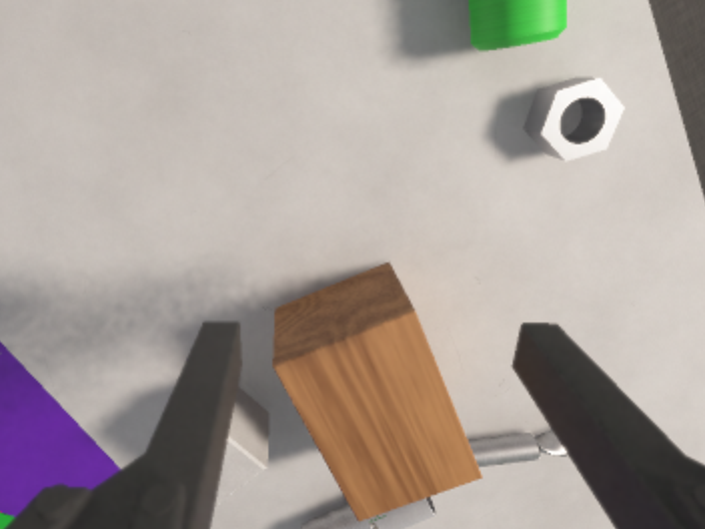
Q: Measure the nut at column 589, row 125 to pixel column 493, row 57, straight line. Report lengths in metres. Just the number.
A: 0.044
Q: How far does the camera sit from the block at column 371, row 393 (metres)? Just the number.
A: 0.168
Q: Distance from the block at column 371, row 393 to pixel column 589, row 103 (metres)? Just the number.
A: 0.132
